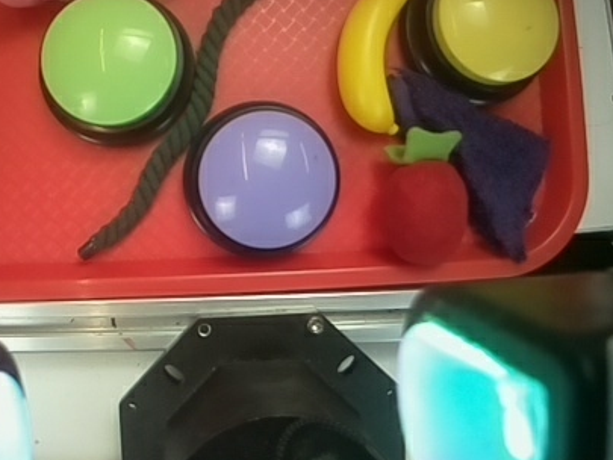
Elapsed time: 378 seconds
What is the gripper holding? Nothing that can be seen
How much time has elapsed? 378 seconds have elapsed.
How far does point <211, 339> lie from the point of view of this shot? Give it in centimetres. Close to 27 cm.
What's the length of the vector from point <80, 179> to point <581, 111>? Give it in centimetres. Roughly 29 cm.
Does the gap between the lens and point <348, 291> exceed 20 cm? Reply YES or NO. YES.
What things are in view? There are green, purple and yellow round buttons, a dark green rope, a yellow banana, a red toy fruit with a green top, a dark blue-purple cloth and a red tray.
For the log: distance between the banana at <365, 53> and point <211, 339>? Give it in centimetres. ~18 cm
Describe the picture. A camera looks down at a red tray holding round colored buttons, a dark rope, a dark cloth and toy fruit, with black robot parts at the bottom of the view.
